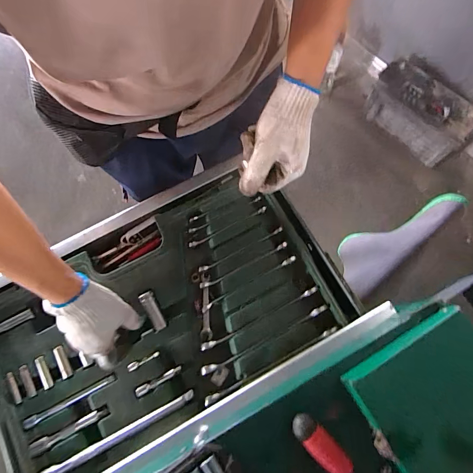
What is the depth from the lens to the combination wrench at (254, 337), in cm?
59.6
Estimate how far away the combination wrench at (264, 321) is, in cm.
60.4
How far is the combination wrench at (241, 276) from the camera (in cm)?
62.0
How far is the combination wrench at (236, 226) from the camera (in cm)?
60.9
